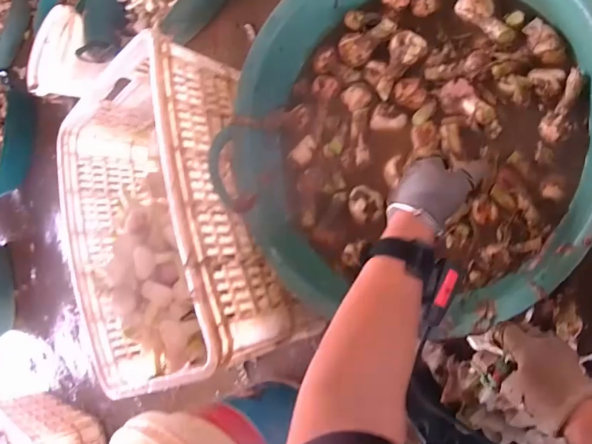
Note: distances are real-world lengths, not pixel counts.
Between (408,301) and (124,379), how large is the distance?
0.590 m

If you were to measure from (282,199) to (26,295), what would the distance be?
144.6cm

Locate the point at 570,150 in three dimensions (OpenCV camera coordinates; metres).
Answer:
(0.320, -0.087, 0.445)

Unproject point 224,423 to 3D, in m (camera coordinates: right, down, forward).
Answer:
(-0.124, 0.294, 0.611)

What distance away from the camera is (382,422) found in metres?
0.291

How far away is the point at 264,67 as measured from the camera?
2.099ft

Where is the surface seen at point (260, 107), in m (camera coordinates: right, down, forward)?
(-0.059, -0.169, 0.653)

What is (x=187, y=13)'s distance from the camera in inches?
31.79

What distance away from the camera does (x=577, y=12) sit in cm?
39.0

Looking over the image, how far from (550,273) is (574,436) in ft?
0.582

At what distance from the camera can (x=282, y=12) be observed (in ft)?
1.993

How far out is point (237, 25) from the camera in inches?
36.03

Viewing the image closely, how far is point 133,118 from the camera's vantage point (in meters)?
0.905

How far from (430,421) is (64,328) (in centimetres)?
124.9

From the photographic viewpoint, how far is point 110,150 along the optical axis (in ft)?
2.939

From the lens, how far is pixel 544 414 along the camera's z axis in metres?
0.311
